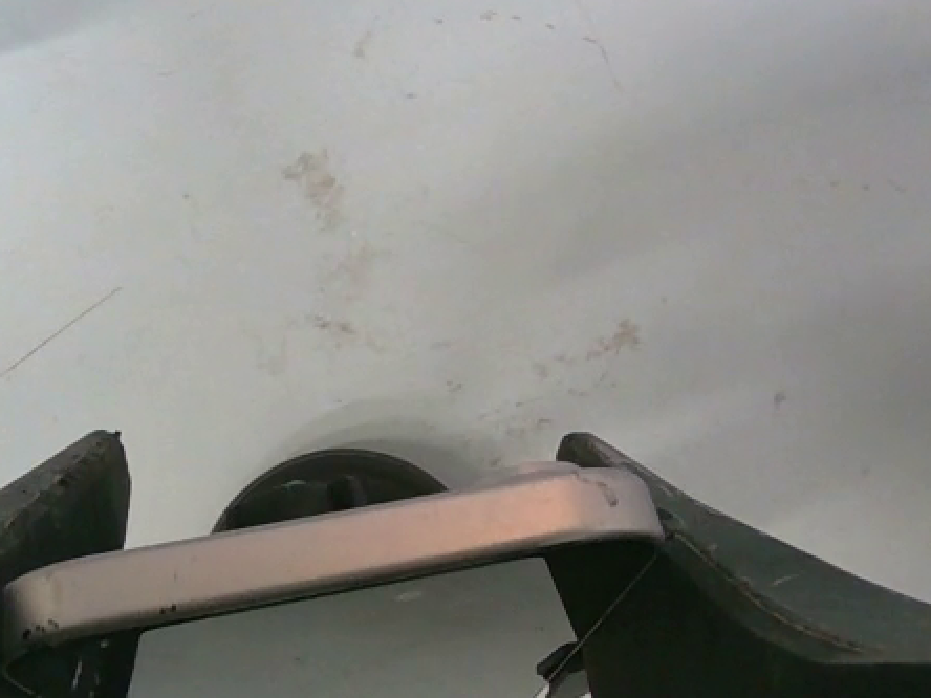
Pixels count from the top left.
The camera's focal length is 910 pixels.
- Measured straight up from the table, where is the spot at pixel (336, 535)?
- ~0.26 m
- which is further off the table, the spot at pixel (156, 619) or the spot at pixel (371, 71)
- the spot at pixel (156, 619)
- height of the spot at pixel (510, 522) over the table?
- ~0.26 m
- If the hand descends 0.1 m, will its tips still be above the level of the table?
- yes
